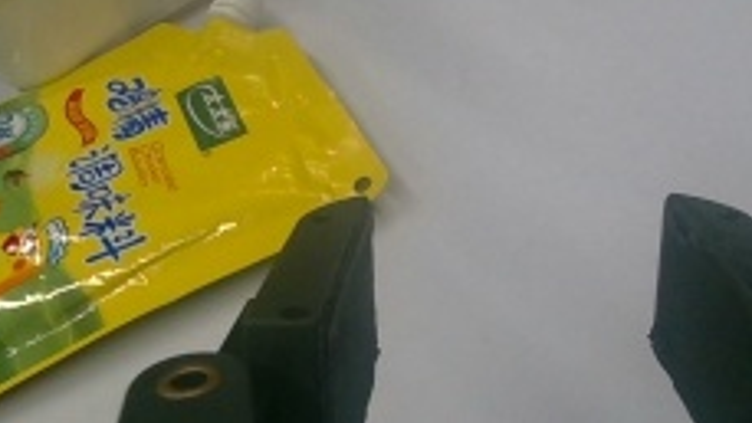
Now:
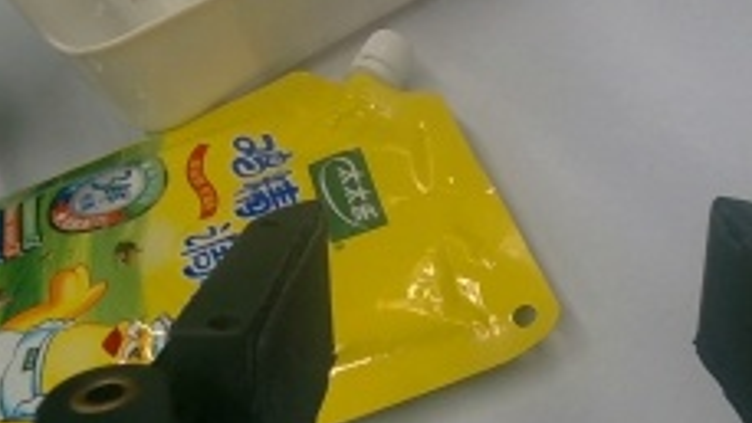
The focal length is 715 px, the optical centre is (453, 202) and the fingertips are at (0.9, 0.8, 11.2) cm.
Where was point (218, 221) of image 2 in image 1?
[98, 145]
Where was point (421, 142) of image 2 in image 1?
[274, 70]
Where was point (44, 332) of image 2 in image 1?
out of view
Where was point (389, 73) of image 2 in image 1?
[241, 16]
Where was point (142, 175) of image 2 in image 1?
[24, 118]
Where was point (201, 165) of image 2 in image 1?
[79, 106]
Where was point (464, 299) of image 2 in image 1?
[312, 177]
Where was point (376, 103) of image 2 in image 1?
[231, 41]
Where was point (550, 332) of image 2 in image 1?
[381, 193]
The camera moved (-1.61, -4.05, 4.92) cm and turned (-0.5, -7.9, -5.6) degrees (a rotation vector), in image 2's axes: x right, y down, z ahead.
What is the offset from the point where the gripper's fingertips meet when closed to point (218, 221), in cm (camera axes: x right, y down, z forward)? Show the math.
Same point in image 1: (98, 145)
Lens distortion: small
With the camera's turn undone = (98, 145) rotated by (0.5, 7.9, 5.6) degrees = (220, 114)
Disparity in y = 114 − 221 = -107 px
Pixels from centre = 114 − 202 = -88 px
Depth = (focal length × move down − pixels from centre × move ahead) ÷ disparity = (715 × (-4.05) − (-88) × 4.92) ÷ (-107) = (-2895.75 − (-432.96)) ÷ (-107) = -2462.79 ÷ (-107) = 23.0 cm
Right of the camera = (x − centre x) × depth ÷ focal length = (218 − 453) × 23.0 ÷ 715 = -7.6 cm
Down from the camera = (y − centre y) × depth ÷ focal length = (221 − 202) × 23.0 ÷ 715 = 0.6 cm
Offset = (right, down, depth) − fingertips = (-7.6, 0.6, 23.0) − (0.9, 0.8, 11.2) = (-8.5, -0.2, 11.8) cm
Between the fingers? no
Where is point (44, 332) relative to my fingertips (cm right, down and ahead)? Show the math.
Same point in image 1: out of view, so can't triangulate
Depth by eye ≈ 20.9 cm
Right of the camera = (x − centre x) × depth ÷ focal length = (44 − 453) × 20.9 ÷ 715 = -12.0 cm
Down from the camera = (y − centre y) × depth ÷ focal length = (332 − 202) × 20.9 ÷ 715 = 3.8 cm
Offset = (right, down, depth) − fingertips = (-12.0, 3.8, 20.9) − (0.9, 0.8, 11.2) = (-12.9, 3.0, 9.7) cm
Between the fingers? no
